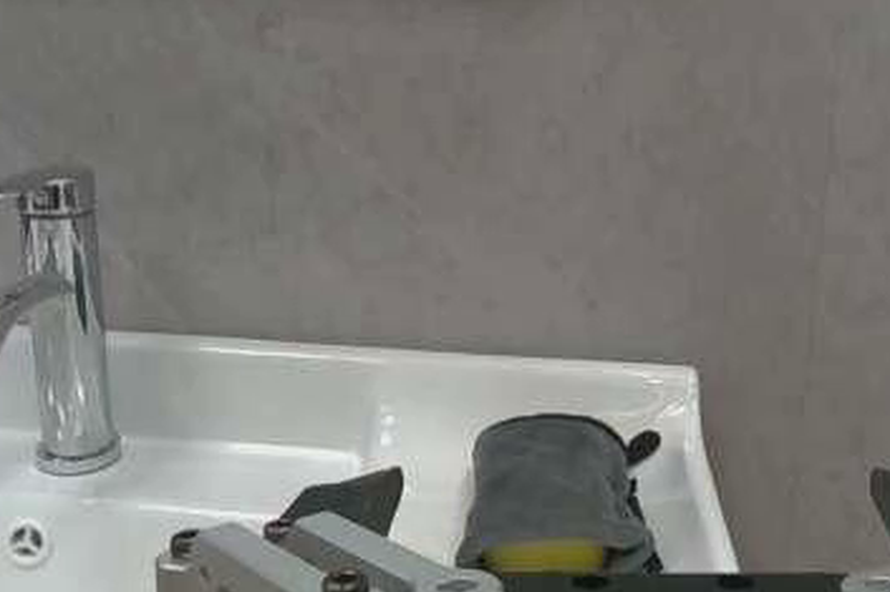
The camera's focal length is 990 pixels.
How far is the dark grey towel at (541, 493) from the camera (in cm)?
56.1
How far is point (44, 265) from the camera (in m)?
0.590
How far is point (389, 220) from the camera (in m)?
0.685
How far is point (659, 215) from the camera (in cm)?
68.9
